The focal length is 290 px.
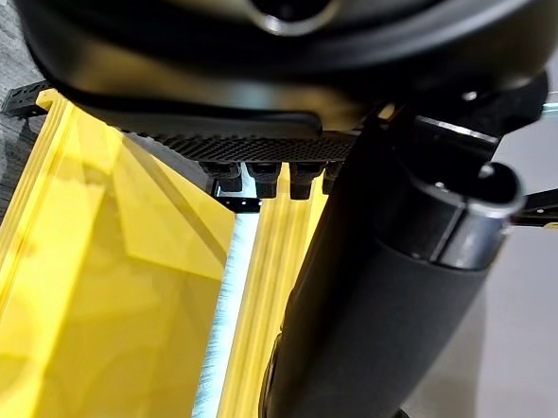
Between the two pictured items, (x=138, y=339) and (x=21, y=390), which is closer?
(x=21, y=390)

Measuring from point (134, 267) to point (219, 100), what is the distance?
528 mm

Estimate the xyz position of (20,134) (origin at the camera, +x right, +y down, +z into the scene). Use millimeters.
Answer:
(-483, -138, 552)

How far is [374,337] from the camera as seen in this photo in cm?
6.2

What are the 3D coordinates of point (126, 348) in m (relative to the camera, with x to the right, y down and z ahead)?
(-0.261, 0.239, 0.493)

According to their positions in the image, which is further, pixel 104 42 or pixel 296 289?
pixel 296 289

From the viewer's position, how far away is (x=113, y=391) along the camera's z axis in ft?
1.55

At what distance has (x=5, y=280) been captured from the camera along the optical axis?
36.8 centimetres

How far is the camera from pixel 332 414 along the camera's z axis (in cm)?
7.6

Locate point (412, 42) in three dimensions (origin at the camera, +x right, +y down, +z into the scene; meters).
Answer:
(0.021, -0.026, 0.045)

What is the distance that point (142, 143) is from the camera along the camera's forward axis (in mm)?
534

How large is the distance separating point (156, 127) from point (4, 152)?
2.179ft

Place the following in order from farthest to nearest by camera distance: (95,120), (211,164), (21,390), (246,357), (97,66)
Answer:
(95,120)
(21,390)
(246,357)
(211,164)
(97,66)

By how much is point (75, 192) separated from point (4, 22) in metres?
0.38

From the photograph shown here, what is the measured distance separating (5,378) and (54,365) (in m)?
0.06

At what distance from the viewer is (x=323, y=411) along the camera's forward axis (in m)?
0.08

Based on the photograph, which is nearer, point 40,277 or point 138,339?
point 40,277

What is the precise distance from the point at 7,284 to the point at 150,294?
0.20m

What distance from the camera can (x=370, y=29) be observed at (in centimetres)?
4.4

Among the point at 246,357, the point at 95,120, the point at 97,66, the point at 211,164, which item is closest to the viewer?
the point at 97,66

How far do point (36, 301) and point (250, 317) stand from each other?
14.01 inches

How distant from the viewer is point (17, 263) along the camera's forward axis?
1.246 feet

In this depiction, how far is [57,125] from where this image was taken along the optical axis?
16.62 inches
